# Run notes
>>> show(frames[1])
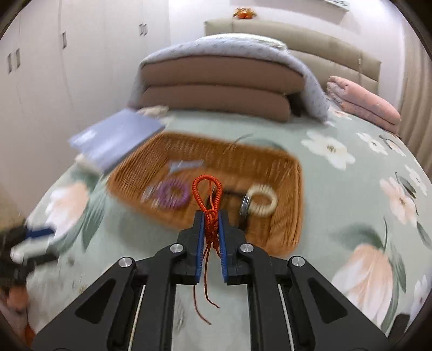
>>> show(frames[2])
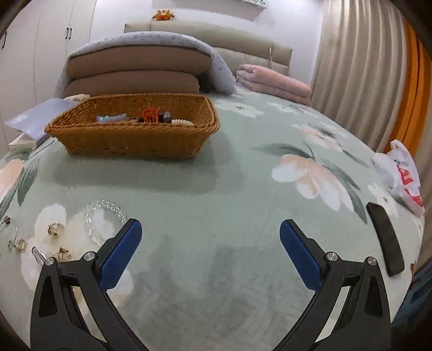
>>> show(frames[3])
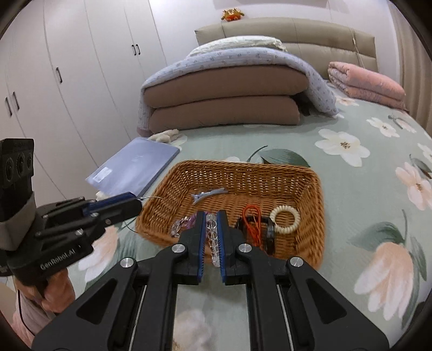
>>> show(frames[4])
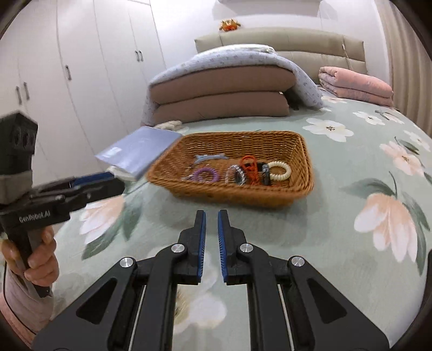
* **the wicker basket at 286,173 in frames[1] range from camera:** 27.4 cm
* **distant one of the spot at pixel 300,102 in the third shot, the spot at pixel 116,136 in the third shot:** the spot at pixel 116,136 in the third shot
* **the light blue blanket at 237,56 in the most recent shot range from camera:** 54.3 cm
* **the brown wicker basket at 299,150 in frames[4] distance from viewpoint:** 28.5 cm
